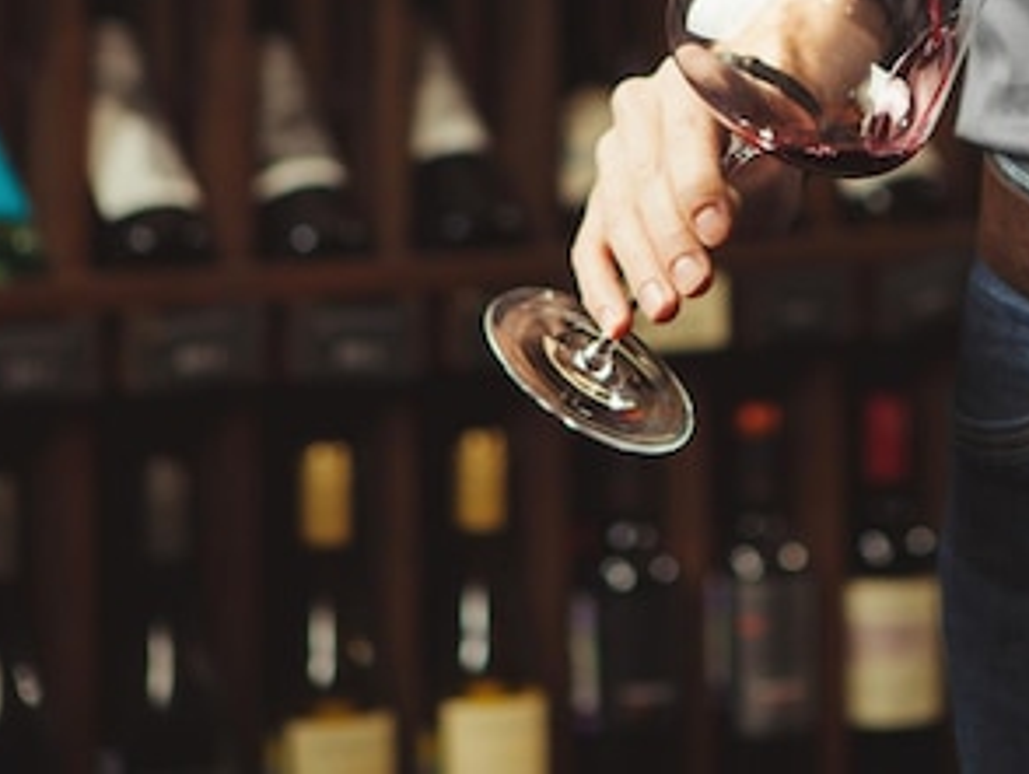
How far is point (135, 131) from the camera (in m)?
2.137
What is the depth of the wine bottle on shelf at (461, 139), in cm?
227.7
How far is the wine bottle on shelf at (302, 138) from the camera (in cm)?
218.6
